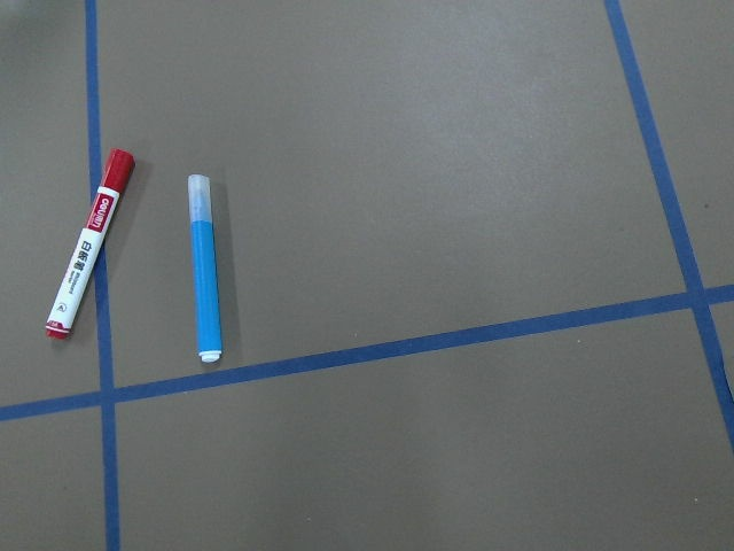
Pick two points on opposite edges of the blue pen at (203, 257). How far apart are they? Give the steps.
True size ≈ 13.5 cm
Edge pixels: (197, 174), (211, 362)
Size in pixels = √((211 − 197)² + (362 − 174)²) = 189 px
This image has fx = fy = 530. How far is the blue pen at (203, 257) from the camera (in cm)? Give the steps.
Distance from the camera = focal length × true size / size in pixels = 530 × 13.5 / 189 = 37.9 cm
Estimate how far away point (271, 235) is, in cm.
37.6
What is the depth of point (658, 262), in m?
0.335
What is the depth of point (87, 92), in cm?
42.4
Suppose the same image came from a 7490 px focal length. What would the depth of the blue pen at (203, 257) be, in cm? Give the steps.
Distance from the camera = focal length × true size / size in pixels = 7490 × 13.5 / 189 = 535.0 cm
